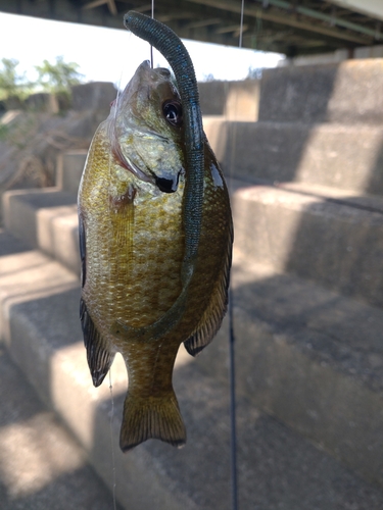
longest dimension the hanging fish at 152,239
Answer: 16.8cm.
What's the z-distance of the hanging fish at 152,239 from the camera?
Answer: 24.5cm.
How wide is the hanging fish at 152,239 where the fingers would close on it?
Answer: 6.1cm.
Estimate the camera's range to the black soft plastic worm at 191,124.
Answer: 21.9cm.
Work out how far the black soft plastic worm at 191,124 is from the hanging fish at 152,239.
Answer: 5.0cm.
